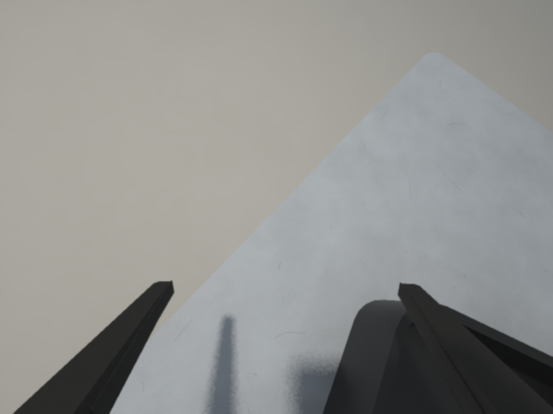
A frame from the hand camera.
How far above or below the gripper's pointing line does pixel 287,63 sit in the in-hand camera, in cm? Reply in plain English.
You need 9.7 centimetres up.
To center the gripper's aim on pixel 132,143, which vertical direction in the camera picture? Reply in plain English.
Shift up.
After going 30 centimetres forward, am I still short of pixel 132,143?
No.
Q: lateral offset of pixel 132,143 from the end effector's fingertips. Give it in cm. Reply in plain English.
11.8 centimetres left, roughly.
How far is pixel 287,63 in front of your fingers, counting only the direction they point, in cm? Reply in plain English.
About 19.9 centimetres.
Going 2.6 centimetres along the direction the fingers point: short of pixel 9,282 still?
Yes.
What is the lateral distance, with direction, from the gripper tips to pixel 9,282, in cm? Reply in plain English.
Estimate: 17.5 centimetres left.
